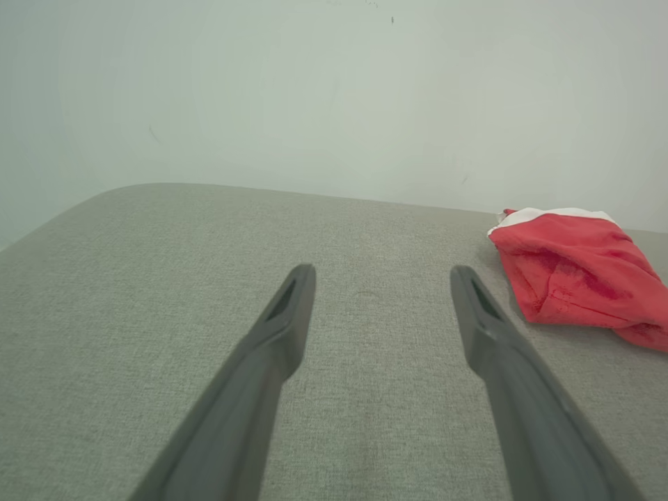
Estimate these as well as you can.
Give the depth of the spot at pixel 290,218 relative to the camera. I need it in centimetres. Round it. roughly 41 centimetres
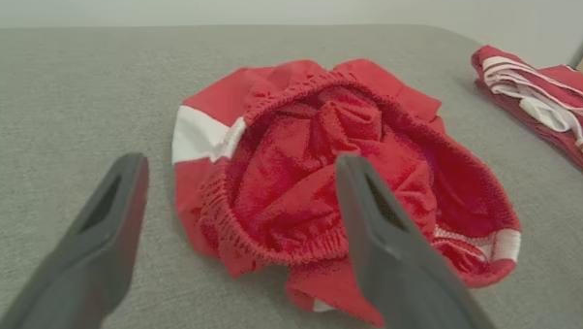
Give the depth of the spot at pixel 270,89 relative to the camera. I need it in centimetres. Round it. roughly 24 centimetres
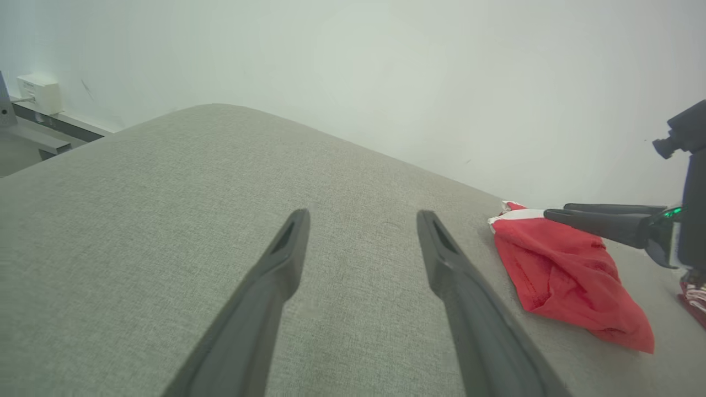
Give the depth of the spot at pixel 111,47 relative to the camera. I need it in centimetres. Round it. roughly 63 centimetres
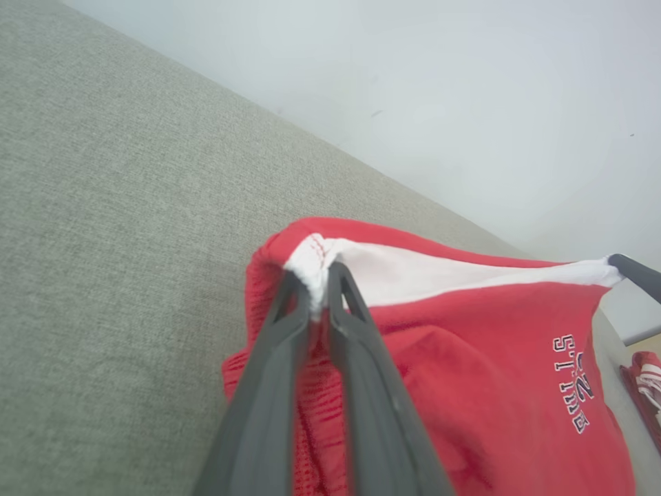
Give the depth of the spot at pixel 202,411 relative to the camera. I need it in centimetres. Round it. roughly 12 centimetres
